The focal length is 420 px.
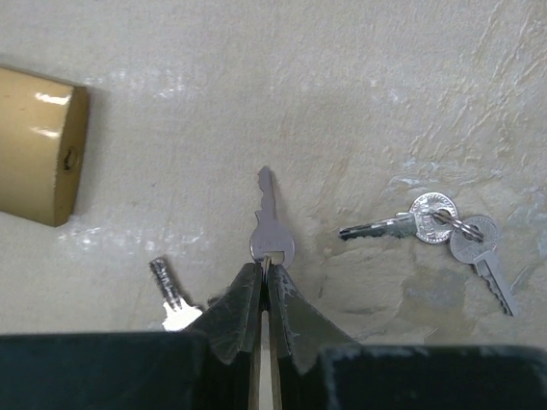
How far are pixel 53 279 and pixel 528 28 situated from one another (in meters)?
0.213

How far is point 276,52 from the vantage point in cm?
15.5

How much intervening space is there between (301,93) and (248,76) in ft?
0.069

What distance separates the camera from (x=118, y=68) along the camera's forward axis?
16.3cm

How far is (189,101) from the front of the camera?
16.2 centimetres

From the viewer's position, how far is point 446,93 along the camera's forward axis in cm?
15.1

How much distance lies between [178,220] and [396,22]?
0.112m

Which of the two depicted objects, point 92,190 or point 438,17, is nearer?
point 438,17

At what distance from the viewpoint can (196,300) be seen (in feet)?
0.585

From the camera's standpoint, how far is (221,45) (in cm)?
15.7

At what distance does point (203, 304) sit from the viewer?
0.178 m

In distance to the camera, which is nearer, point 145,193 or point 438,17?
point 438,17

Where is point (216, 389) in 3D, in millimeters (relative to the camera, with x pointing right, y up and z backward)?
(-6, -18, -41)

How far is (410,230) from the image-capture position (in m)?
0.161

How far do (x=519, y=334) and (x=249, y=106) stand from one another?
0.458 ft

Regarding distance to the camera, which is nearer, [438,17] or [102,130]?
[438,17]

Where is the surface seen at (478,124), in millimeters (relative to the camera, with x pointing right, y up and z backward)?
(75, 29, -152)

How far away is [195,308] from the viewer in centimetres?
17.6

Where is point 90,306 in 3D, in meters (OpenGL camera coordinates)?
(-0.082, -0.045, -0.185)

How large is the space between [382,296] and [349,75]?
0.288ft

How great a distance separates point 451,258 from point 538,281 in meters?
0.034
